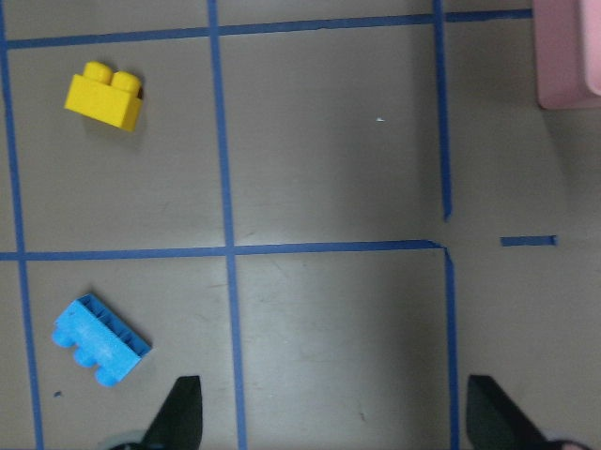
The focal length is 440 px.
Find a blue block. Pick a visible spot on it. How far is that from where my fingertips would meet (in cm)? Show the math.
Where the fingertips would meet: at (336, 382), depth ≈ 16.0 cm
Blue block: at (88, 325), depth ≈ 46.7 cm
Ahead = object depth − fingertip depth = 46.7 − 16.0 = 30.7 cm
Right of the fingertips ≈ -24.2 cm
Down from the fingertips ≈ 4.9 cm
Straight-line distance = √(ahead² + right² + down²) = √(30.7² + (-24.2)² + 4.9²) = 39.4 cm
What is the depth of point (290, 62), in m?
0.470
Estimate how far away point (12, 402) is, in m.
0.510
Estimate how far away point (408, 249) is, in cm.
47.8
